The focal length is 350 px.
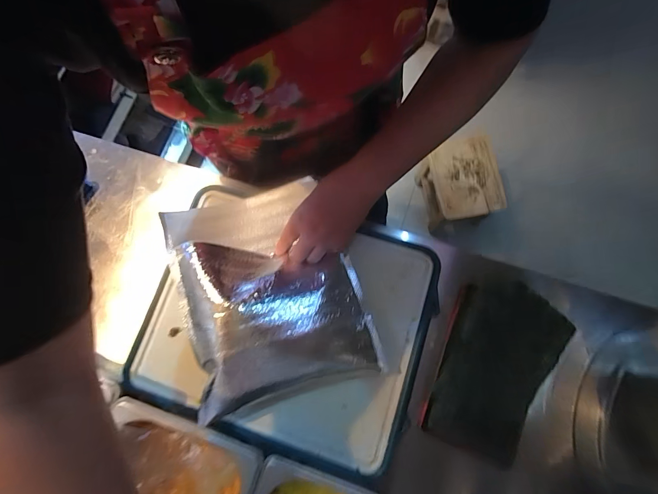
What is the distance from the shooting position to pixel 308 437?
0.439 metres

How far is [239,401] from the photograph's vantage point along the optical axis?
16.60 inches

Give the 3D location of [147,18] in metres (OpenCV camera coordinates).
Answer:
(-0.097, -0.122, 0.184)

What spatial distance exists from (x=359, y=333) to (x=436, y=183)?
33.63 inches

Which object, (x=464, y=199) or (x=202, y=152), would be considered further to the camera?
(x=464, y=199)

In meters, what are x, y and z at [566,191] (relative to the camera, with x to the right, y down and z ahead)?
(0.949, -0.222, 1.408)

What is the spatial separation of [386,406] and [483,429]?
11.9 centimetres

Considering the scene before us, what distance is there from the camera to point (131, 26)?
7.29 inches

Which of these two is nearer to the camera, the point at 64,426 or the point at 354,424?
the point at 64,426

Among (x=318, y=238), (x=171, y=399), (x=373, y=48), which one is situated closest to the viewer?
(x=373, y=48)

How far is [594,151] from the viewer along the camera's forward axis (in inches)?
54.66

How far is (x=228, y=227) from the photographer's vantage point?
1.618 feet

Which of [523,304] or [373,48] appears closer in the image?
[373,48]

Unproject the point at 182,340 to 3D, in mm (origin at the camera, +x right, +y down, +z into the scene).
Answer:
(-201, 129, 472)

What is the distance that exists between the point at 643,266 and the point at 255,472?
1.357 metres

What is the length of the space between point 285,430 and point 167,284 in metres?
0.254

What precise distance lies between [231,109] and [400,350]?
35.4cm

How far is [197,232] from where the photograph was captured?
488 mm

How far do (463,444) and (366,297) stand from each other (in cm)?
20.8

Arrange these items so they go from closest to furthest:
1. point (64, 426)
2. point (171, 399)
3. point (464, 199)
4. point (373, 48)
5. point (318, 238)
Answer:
point (64, 426)
point (373, 48)
point (318, 238)
point (171, 399)
point (464, 199)

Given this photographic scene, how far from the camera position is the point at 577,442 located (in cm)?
43.8

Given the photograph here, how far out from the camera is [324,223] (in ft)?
1.318

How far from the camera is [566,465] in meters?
0.476
